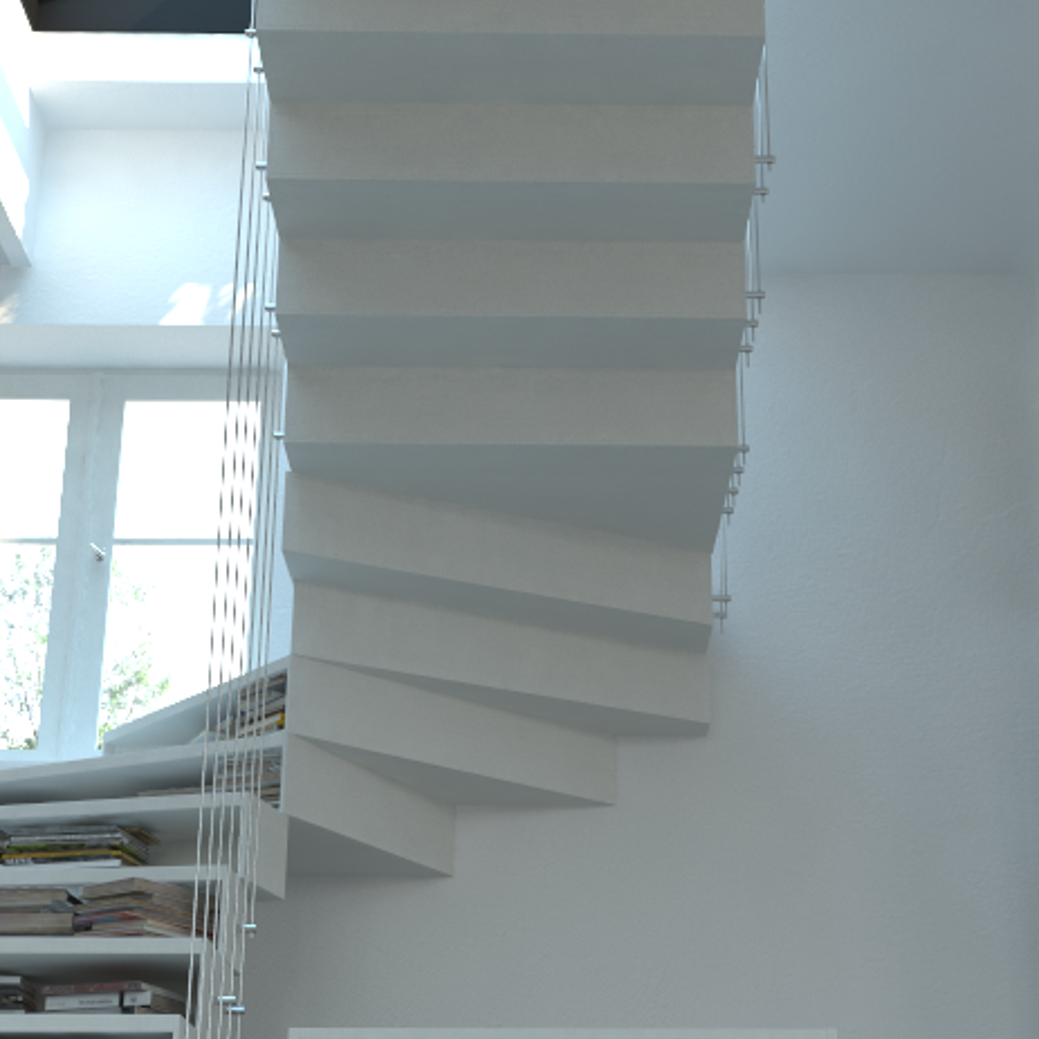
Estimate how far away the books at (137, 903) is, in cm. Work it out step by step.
Opposite edges: (81, 898), (193, 904)
Real span ≈ 22.6 cm
Apparent span = √((193 − 81)² + (904 − 898)²) = 112 px
Focal length ≈ 1990 px
Distance = focal length × real span ÷ apparent span = 1990 × 22.6 ÷ 112 = 401.6 cm
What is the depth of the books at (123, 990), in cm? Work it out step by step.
Opposite edges: (42, 987), (186, 995)
Real span ≈ 27.4 cm
Apparent span = √((186 − 42)² + (995 − 987)²) = 144 px
Distance = focal length × real span ÷ apparent span = 1990 × 27.4 ÷ 144 = 378.7 cm
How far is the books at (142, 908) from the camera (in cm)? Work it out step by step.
Opposite edges: (82, 900), (213, 922)
Real span ≈ 26.4 cm
Apparent span = √((213 − 82)² + (922 − 900)²) = 133 px
Distance = focal length × real span ÷ apparent span = 1990 × 26.4 ÷ 133 = 395.0 cm
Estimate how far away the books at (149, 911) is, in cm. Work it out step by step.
Opposite edges: (75, 914), (217, 923)
Real span ≈ 28.2 cm
Apparent span = √((217 − 75)² + (923 − 914)²) = 142 px
Distance = focal length × real span ÷ apparent span = 1990 × 28.2 ÷ 142 = 395.2 cm
